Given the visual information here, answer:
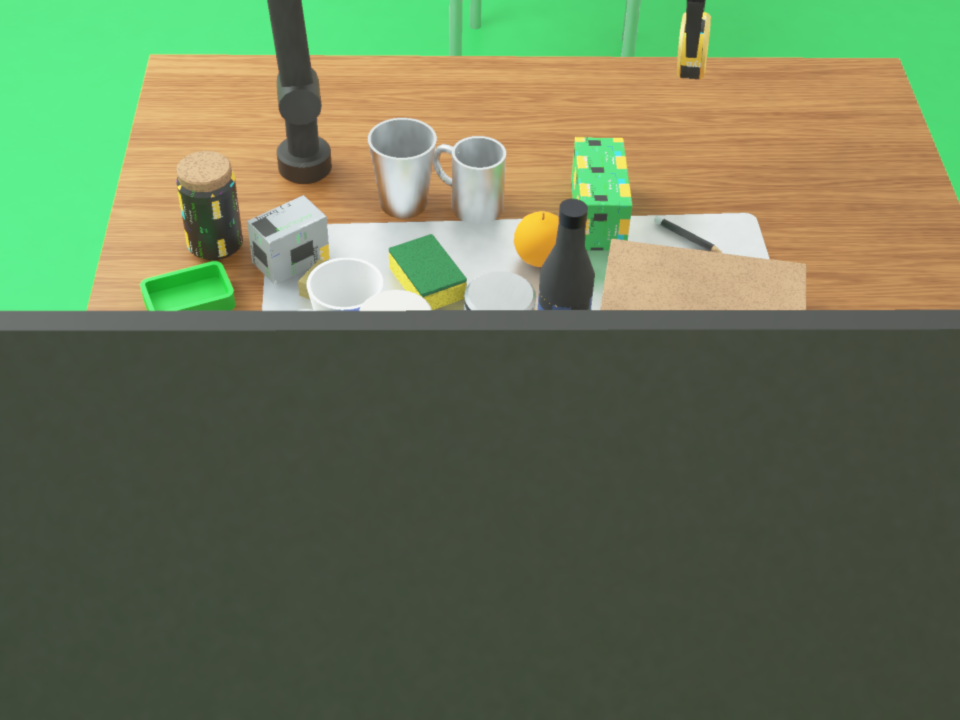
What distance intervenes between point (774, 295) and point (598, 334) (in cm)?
69.3

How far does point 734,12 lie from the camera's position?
139.56 inches

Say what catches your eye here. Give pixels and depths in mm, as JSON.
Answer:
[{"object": "can", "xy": [697, 63], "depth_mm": 1772}, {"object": "box", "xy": [288, 239], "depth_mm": 1662}]

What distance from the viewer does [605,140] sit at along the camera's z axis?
5.872 ft

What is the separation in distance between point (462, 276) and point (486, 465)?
0.611m

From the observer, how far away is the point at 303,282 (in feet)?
5.453

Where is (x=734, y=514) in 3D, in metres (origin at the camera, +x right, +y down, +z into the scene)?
(0.208, 0.126, 1.134)

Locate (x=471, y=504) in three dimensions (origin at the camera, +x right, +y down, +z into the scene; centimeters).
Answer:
(-0.7, 11.6, 111.6)

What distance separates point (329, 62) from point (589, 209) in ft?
1.779

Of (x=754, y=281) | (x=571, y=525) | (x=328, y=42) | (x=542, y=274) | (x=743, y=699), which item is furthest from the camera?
(x=328, y=42)

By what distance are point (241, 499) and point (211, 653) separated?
0.230 meters

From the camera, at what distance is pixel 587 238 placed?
1737 millimetres

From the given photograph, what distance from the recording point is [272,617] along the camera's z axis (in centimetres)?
122.4

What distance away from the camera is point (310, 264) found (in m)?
1.713

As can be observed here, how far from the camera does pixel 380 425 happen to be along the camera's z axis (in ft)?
3.425

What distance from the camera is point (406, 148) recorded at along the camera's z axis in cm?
178.7

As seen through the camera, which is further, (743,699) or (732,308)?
(732,308)

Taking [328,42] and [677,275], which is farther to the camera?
[328,42]
